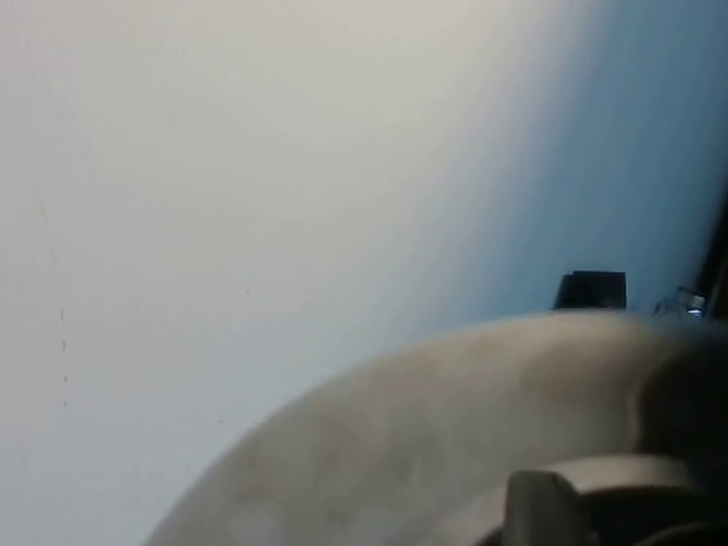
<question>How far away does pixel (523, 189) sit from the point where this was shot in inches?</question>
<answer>39 in</answer>
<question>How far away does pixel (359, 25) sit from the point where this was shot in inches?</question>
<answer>25 in</answer>
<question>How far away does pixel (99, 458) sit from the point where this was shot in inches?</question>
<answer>23 in</answer>
